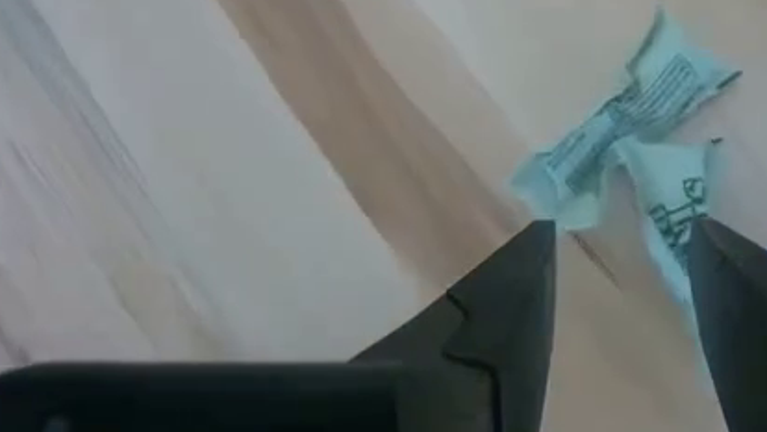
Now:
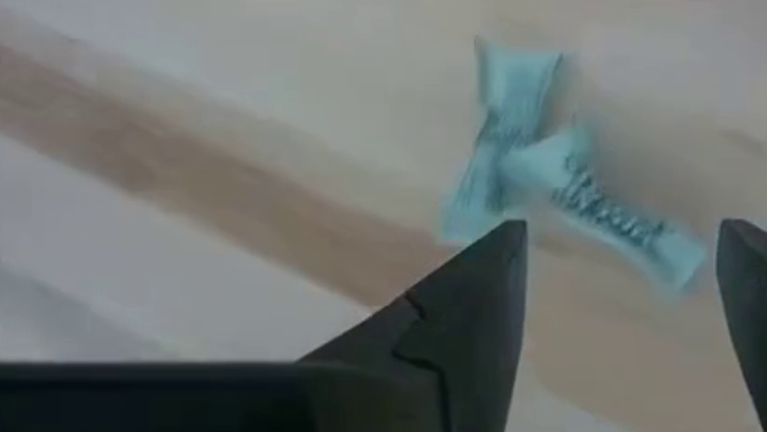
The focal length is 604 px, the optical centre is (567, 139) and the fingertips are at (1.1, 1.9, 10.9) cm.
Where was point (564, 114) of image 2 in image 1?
[704, 132]
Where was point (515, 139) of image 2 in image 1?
[642, 128]
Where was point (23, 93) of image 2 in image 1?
out of view
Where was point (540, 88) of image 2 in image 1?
[696, 92]
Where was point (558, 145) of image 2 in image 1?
[682, 160]
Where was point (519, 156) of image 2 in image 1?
[637, 148]
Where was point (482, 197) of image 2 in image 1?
[571, 167]
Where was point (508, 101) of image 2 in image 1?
[657, 85]
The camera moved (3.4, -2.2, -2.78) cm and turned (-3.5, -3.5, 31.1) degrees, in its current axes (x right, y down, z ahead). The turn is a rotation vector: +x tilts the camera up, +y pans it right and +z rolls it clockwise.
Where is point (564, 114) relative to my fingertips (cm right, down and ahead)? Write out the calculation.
Same point in image 1: (704, 132)
Lens distortion: small
With the camera's turn undone = (704, 132) rotated by (3.5, 3.5, -31.1) degrees = (709, 15)
Parallax in x = 709 - 564 = 145 px
Pixels from centre = 709 - 567 = 142 px
Depth = (focal length × move right - pixels from centre × move ahead) / parallax = (604 × 3.4 - 142 × (-2.78)) / 145 = (2053.6 - (-394.76)) / 145 = 2448.36 / 145 = 16.9 cm
Right of the camera = (x - centre x) × depth / focal length = (564 - 567) × 16.9 / 604 = -0.1 cm
Down from the camera = (y - centre y) × depth / focal length = (114 - 139) × 16.9 / 604 = -0.7 cm
Offset = (right, down, depth) - fingertips = (-0.1, -0.7, 16.9) - (1.1, 1.9, 10.9) = (-1.2, -2.6, 6.0) cm
Between the fingers? no
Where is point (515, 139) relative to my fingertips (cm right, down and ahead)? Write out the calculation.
Same point in image 1: (642, 128)
Lens distortion: small
With the camera's turn undone = (642, 128) rotated by (3.5, 3.5, -31.1) degrees = (652, 45)
Parallax in x = 652 - 515 = 137 px
Pixels from centre = 652 - 567 = 85 px
Depth = (focal length × move right - pixels from centre × move ahead) / parallax = (604 × 3.4 - 85 × (-2.78)) / 137 = (2053.6 - (-236.3)) / 137 = 2289.9 / 137 = 16.7 cm
Right of the camera = (x - centre x) × depth / focal length = (515 - 567) × 16.7 / 604 = -1.4 cm
Down from the camera = (y - centre y) × depth / focal length = (139 - 139) × 16.7 / 604 = 0.0 cm
Offset = (right, down, depth) - fingertips = (-1.4, 0.0, 16.7) - (1.1, 1.9, 10.9) = (-2.5, -1.9, 5.8) cm
Between the fingers? no
